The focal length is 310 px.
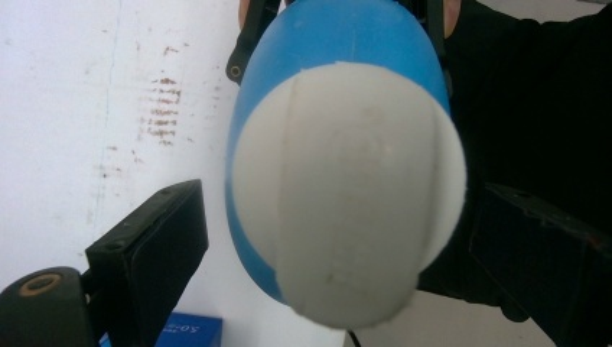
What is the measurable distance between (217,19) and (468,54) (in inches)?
13.13

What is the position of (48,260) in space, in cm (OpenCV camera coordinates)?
(-29.1, 9.8, 35.1)

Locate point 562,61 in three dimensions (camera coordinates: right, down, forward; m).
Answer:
(0.314, -0.138, 0.381)

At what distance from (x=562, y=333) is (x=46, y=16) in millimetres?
474

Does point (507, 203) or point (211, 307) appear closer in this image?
point (507, 203)

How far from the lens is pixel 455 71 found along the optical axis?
1.434 ft

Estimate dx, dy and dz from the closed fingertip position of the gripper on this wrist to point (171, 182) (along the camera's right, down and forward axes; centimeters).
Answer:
(-15.9, 0.3, 23.3)

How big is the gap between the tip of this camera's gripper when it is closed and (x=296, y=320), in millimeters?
293

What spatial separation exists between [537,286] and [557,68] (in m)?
0.430

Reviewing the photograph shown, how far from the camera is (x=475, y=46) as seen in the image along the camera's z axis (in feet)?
1.405

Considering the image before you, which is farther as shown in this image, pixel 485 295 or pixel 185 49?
pixel 485 295

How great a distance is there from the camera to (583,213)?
33.6 centimetres

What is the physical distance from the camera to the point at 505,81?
416 mm

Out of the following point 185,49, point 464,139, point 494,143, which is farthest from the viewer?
point 464,139

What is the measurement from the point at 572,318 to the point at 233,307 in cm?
34.6

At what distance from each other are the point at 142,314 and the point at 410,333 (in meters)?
1.199

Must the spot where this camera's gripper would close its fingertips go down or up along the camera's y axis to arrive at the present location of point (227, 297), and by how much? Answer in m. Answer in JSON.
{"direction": "down", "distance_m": 0.133}

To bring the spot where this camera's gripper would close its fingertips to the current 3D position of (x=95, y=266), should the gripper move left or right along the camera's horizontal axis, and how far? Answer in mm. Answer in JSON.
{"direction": "left", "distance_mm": 51}

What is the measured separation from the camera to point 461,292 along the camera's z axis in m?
0.462

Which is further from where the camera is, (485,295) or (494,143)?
(485,295)

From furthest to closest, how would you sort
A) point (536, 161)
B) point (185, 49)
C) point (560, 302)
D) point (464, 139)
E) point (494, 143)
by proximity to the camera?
point (464, 139)
point (494, 143)
point (536, 161)
point (185, 49)
point (560, 302)

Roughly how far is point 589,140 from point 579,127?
0.019 meters

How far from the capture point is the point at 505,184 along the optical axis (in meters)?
0.388

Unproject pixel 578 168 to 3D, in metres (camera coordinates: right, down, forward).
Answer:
(0.298, -0.006, 0.340)

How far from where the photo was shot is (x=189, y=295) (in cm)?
35.4

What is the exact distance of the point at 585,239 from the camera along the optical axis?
0.202ft

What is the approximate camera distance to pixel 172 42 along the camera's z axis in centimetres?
33.8
